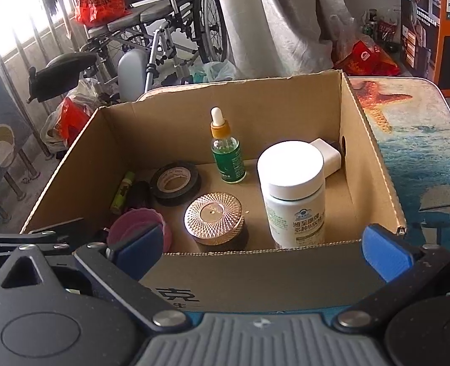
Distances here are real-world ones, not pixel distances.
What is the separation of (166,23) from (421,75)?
116.9 centimetres

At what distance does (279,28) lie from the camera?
1133mm

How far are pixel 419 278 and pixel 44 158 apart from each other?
178.2 cm

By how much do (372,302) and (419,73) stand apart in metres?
1.543

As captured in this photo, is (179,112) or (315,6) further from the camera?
(315,6)

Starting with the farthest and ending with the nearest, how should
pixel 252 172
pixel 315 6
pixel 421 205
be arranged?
pixel 315 6
pixel 252 172
pixel 421 205

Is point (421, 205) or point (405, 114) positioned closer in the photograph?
point (421, 205)

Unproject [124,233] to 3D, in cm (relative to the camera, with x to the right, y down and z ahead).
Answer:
(-11.9, 6.0, 35.6)

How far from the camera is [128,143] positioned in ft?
1.361

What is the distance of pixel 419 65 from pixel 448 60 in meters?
0.209

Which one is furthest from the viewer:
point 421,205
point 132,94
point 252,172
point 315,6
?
point 315,6

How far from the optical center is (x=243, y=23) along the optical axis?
1194mm

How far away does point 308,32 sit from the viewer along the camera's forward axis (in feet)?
3.996

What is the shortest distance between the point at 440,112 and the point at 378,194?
0.305 m

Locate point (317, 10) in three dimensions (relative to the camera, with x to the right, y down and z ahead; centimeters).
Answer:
(41.0, -78.6, 123.6)

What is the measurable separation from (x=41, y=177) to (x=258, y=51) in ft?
3.982

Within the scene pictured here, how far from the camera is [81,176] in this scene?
338mm

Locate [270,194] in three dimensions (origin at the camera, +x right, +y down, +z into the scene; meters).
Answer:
(0.035, 0.009, 0.242)

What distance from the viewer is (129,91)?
1099 mm

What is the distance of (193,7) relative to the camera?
1308 mm

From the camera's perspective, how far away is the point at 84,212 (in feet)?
1.116

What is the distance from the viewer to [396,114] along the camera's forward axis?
1.359ft

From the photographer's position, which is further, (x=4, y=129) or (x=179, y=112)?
(x=4, y=129)
